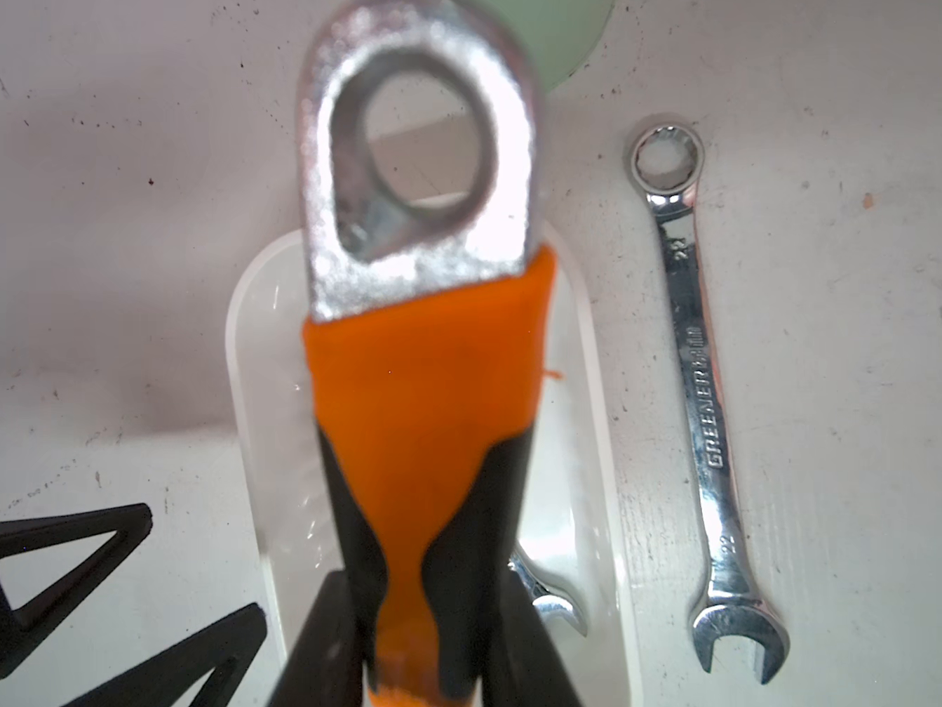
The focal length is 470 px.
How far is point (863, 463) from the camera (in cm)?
22.4
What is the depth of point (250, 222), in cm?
28.8
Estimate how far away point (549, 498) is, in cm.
25.7
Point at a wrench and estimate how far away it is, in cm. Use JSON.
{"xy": [729, 612], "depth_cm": 23.9}
